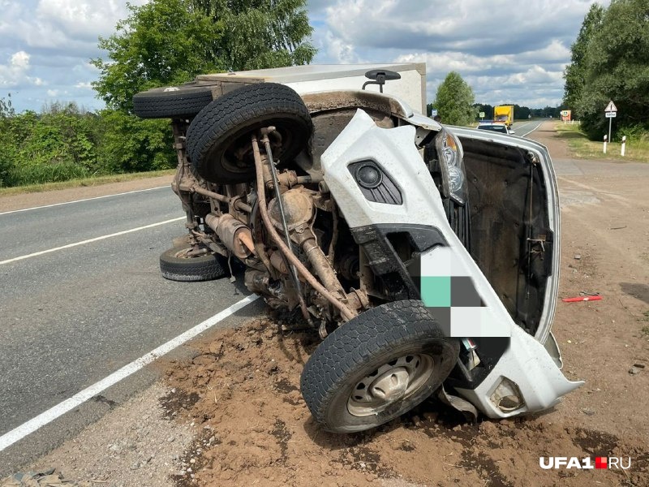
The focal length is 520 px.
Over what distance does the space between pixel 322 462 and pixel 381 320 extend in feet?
2.82

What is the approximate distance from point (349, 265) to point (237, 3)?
29.7m

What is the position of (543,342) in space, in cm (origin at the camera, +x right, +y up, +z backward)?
(132, -59, -313)

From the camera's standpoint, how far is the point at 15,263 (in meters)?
6.77

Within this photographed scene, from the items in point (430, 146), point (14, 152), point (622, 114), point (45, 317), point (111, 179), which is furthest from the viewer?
point (622, 114)

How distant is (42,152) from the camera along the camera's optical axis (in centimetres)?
2458

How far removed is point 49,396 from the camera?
3.54m

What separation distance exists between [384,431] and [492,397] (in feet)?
2.10

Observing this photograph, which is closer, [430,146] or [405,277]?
[405,277]

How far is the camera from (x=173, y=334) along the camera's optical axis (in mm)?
4504

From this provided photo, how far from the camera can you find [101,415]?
10.7 ft

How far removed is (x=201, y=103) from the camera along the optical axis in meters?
4.78

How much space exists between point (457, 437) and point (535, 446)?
0.42m

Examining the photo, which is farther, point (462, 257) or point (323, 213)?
point (323, 213)

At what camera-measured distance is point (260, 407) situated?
3271 millimetres

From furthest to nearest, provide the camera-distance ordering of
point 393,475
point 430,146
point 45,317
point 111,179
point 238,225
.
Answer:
point 111,179 > point 45,317 > point 238,225 > point 430,146 > point 393,475

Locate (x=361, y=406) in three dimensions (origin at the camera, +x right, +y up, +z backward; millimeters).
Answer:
(196, -864, -2766)

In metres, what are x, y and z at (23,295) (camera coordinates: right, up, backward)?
(-3.19, -0.56, -5.52)

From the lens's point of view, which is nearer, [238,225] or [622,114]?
[238,225]

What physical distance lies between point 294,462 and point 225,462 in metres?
0.36

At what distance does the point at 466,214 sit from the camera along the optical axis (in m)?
3.18

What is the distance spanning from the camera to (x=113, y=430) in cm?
311

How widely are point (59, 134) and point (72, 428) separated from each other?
25807 mm
